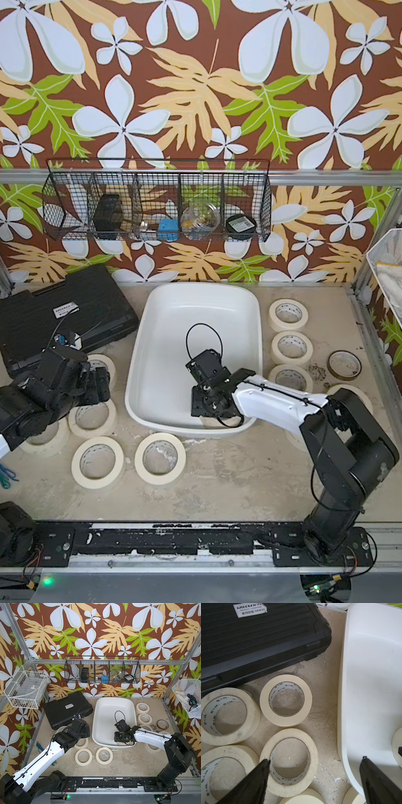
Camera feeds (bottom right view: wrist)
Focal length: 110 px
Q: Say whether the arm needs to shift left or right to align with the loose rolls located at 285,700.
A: left
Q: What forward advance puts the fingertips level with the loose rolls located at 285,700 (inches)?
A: 7.8 in
